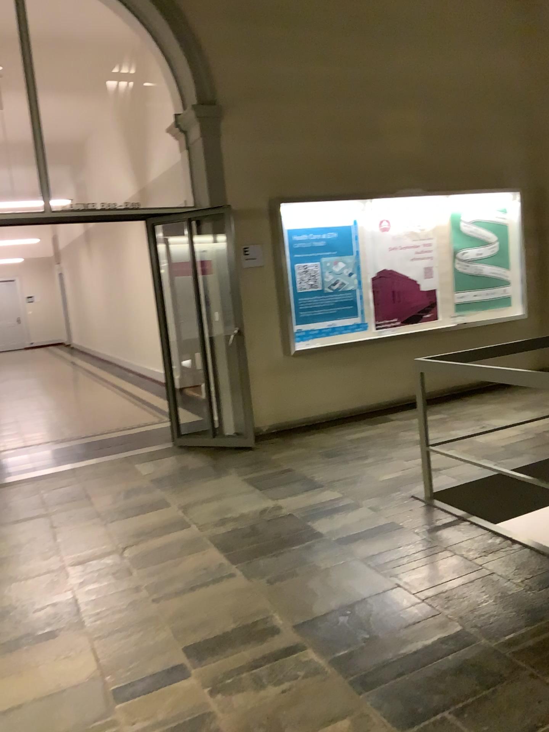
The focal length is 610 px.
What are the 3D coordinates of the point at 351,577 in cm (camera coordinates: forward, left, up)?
(293, -38, -106)

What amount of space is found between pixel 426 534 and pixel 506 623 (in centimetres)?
88

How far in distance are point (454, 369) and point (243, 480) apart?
5.83 feet

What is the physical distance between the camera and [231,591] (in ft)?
9.54

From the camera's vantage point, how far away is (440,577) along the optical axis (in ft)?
9.36

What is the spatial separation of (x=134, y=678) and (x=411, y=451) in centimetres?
303

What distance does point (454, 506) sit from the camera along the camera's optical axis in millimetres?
3682

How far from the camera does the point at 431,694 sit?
6.86ft

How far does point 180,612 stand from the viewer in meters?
2.77

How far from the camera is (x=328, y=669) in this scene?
2271mm

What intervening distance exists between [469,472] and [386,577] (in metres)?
1.66

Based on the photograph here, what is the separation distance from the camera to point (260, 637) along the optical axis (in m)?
2.51

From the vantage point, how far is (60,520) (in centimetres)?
400

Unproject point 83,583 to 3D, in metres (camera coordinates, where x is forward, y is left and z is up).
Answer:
(3.11, 0.97, -1.15)

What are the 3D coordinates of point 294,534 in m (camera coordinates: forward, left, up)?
(3.49, -0.12, -1.01)

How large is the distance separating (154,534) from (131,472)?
1.30 meters

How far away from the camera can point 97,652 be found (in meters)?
2.52
